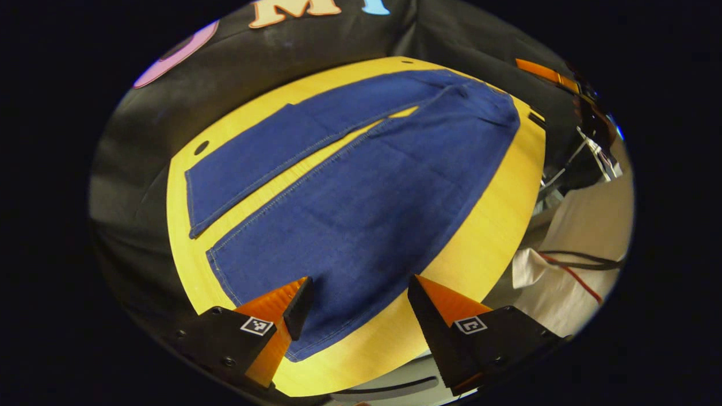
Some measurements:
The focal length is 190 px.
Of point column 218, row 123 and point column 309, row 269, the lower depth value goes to point column 309, row 269.
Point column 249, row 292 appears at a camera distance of 165 mm.
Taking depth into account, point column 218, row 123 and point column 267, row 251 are 542 mm apart.
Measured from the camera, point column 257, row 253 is 191 mm away.
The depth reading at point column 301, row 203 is 223 mm.
